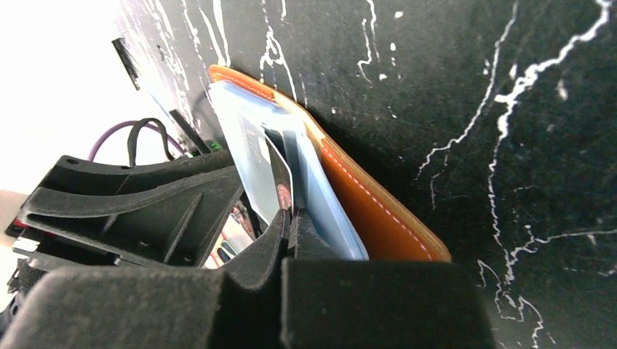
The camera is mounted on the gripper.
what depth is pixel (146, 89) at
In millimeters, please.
Depth: 511 mm.
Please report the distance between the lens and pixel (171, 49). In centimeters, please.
Roughly 25.5 cm.
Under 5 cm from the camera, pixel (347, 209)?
no
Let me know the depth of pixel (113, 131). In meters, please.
Around 0.362 m.
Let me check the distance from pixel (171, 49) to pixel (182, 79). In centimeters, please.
Close to 2.8 cm.
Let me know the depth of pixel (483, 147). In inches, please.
Pixel (483, 147) sits about 2.8 in away.
